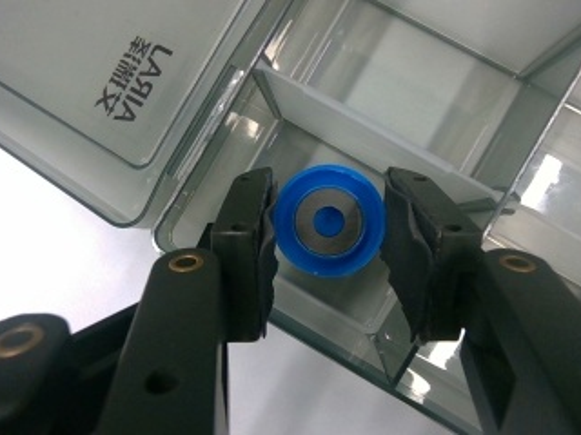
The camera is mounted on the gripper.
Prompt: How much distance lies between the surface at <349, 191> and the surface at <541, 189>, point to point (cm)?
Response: Best guess: 7.0 centimeters.

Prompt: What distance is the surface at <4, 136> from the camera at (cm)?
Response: Estimated at 13.0 centimeters.

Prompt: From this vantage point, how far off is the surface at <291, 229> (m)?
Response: I'd estimate 0.098 meters.

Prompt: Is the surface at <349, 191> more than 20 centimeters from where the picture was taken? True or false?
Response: False

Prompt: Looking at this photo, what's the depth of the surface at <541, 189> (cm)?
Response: Estimated at 12.1 centimeters.

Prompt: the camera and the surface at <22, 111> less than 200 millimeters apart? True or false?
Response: True

